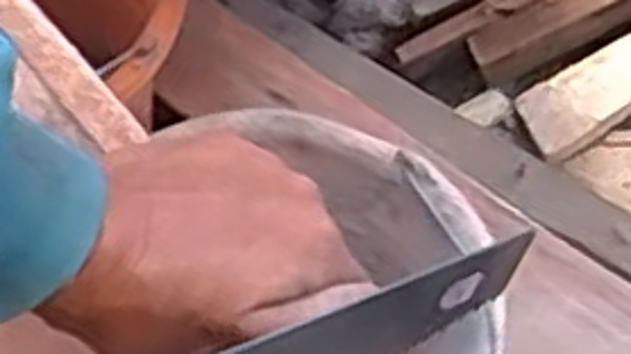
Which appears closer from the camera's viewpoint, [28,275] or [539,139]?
[28,275]

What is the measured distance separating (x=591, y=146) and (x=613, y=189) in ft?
0.121

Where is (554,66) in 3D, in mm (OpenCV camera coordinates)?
(180, -83, 975)

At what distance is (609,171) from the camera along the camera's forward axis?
0.955m

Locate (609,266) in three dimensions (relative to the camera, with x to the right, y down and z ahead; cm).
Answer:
(19.3, 5.9, 84.8)

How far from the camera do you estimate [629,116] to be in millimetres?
959

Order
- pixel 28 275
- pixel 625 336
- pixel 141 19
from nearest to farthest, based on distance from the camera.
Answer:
pixel 28 275
pixel 625 336
pixel 141 19

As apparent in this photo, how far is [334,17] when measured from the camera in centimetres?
105.4

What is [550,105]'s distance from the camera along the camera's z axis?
96.9cm

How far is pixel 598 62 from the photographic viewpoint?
37.91 inches

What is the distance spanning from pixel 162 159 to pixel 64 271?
6.7 cm

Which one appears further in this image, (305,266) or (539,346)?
(539,346)

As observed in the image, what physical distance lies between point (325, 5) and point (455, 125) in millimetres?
183

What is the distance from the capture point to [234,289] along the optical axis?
387 millimetres

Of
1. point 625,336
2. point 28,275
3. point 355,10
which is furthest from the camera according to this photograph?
point 355,10

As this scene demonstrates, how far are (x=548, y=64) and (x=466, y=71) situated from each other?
6.2cm

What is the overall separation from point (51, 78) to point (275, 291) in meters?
0.147

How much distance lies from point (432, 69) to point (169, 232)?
604mm

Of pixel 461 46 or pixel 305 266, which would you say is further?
pixel 461 46

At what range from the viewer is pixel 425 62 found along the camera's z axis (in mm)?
982

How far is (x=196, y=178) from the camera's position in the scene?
1.391ft

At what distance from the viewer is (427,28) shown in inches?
38.91

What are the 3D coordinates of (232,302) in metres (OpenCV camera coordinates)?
(-0.024, 0.037, 0.386)
